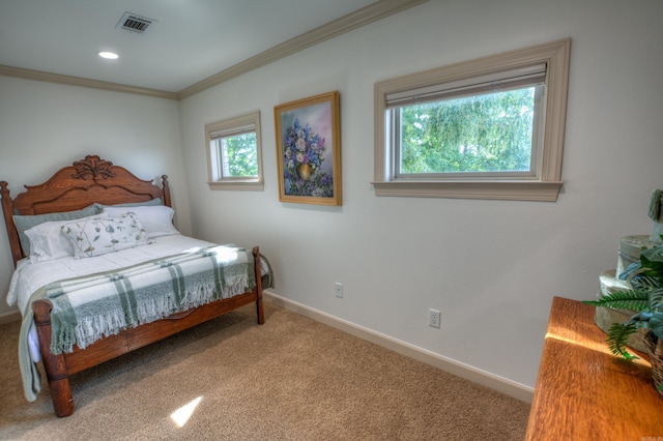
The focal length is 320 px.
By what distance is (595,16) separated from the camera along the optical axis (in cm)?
139

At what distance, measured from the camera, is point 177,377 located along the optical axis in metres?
2.09

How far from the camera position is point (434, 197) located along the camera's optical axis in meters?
1.95

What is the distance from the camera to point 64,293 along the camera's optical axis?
1.80 meters

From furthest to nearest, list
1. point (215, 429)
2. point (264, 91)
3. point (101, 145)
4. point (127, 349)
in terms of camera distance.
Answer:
1. point (101, 145)
2. point (264, 91)
3. point (127, 349)
4. point (215, 429)

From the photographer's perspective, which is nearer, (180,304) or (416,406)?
(416,406)

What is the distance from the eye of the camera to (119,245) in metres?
2.89

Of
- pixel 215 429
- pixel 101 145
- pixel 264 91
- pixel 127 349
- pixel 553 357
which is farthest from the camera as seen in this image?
pixel 101 145

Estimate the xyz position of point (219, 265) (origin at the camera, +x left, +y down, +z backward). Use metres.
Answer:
(0.86, 0.34, -2.45)

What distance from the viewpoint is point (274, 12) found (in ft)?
6.77

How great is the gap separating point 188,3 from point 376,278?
84.3 inches

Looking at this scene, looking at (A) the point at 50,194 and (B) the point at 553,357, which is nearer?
(B) the point at 553,357

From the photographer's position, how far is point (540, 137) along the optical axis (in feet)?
5.28

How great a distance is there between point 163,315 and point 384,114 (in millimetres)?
1993

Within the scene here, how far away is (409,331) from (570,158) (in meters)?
1.40

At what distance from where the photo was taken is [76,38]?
232 centimetres

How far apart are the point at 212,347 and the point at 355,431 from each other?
1.31 metres

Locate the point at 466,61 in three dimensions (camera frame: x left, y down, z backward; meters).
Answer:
(-0.73, -0.86, -1.72)

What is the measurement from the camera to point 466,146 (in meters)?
1.89

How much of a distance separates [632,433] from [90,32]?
3.32m

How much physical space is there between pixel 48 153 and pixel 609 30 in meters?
4.29

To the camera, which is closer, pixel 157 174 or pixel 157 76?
pixel 157 76

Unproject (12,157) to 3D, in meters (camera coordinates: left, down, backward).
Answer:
(2.91, -0.57, -2.92)
